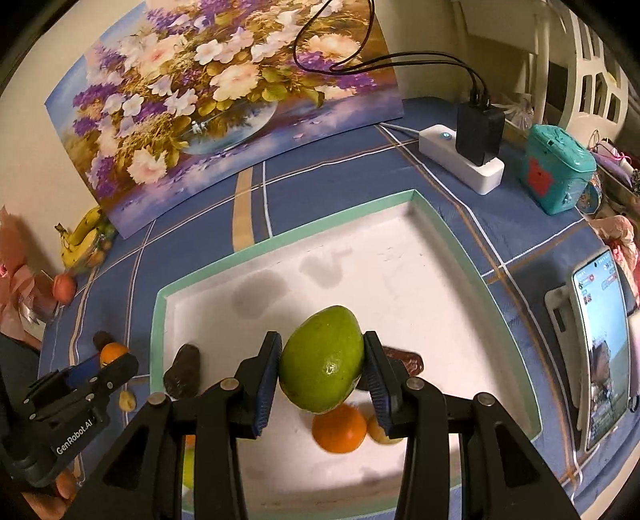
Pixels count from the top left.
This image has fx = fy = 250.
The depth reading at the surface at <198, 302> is 240mm.
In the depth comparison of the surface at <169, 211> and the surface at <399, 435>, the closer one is the surface at <399, 435>.
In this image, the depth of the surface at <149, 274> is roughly 293mm.
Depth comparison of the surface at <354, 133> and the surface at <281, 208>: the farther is the surface at <354, 133>.
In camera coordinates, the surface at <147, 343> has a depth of 235mm.
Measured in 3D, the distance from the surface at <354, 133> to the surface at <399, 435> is 387mm.
